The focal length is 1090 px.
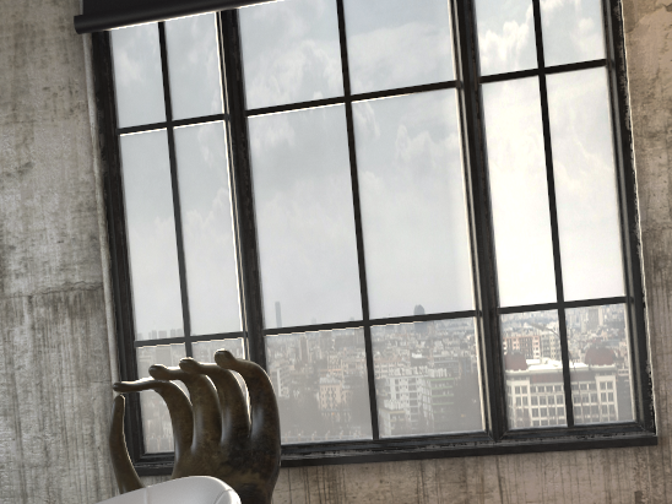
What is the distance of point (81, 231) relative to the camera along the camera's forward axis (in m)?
5.32

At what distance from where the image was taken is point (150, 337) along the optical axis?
5.30 m

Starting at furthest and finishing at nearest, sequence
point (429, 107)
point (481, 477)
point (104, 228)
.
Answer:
1. point (104, 228)
2. point (429, 107)
3. point (481, 477)

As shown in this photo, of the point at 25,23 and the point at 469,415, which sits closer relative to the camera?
the point at 469,415

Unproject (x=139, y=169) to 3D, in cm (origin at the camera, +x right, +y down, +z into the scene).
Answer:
(-95, -39, 538)

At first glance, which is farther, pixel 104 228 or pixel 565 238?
pixel 104 228

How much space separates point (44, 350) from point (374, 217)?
1.74 meters

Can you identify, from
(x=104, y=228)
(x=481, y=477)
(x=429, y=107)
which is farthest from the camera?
(x=104, y=228)

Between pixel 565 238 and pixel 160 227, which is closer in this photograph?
pixel 565 238

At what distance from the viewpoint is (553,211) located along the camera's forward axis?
4.82m

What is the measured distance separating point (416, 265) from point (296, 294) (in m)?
0.59

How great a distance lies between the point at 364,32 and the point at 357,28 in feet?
0.13

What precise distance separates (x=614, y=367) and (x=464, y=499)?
0.88m

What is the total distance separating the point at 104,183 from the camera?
5383mm

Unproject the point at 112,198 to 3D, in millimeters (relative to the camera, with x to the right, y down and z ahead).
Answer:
(-1083, -255, 5366)

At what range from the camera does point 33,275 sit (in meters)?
5.37

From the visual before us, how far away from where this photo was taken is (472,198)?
16.1 ft

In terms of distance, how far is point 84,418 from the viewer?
17.2 ft

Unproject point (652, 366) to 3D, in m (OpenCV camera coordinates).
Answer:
(1.35, 0.48, 4.56)

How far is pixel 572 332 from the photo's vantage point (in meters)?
4.76

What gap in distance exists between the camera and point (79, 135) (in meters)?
5.36

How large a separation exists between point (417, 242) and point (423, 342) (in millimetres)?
460

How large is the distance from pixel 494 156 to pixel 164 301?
172cm
